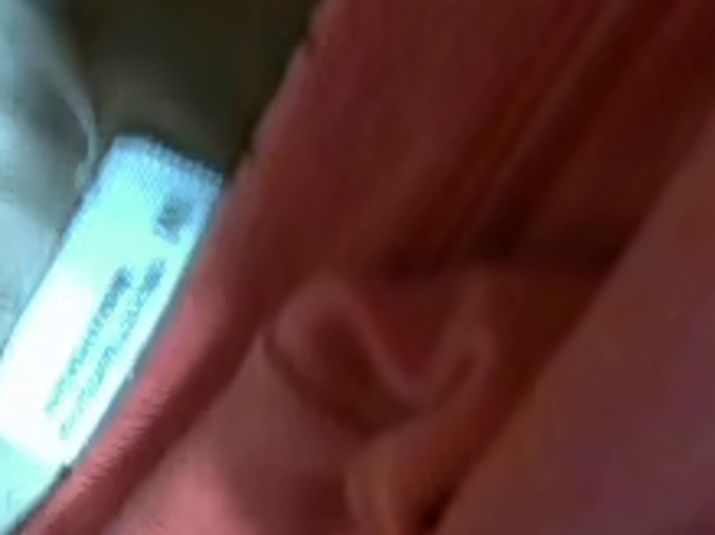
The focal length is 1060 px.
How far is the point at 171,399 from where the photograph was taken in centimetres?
9.8

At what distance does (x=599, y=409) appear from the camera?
0.09 metres

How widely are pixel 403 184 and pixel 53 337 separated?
34 millimetres

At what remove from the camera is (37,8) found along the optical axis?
0.267ft

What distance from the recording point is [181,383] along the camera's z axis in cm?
9.7

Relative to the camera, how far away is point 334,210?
9.0 centimetres

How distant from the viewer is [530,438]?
0.09 m

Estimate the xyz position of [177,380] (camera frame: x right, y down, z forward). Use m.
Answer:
(-0.017, 0.010, 0.097)

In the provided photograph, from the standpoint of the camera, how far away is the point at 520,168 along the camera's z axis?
8.9cm

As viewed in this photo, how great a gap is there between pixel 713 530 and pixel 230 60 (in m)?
0.06

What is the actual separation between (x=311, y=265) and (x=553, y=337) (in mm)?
22

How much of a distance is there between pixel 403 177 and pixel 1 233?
34 millimetres

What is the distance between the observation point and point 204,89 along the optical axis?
85 mm

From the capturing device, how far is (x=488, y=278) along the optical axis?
0.09m

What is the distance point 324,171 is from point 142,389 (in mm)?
27

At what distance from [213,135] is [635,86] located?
34mm

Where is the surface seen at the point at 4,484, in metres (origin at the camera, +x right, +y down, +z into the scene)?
(-0.035, 0.021, 0.102)

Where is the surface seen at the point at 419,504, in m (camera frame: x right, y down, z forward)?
(0.006, 0.022, 0.096)
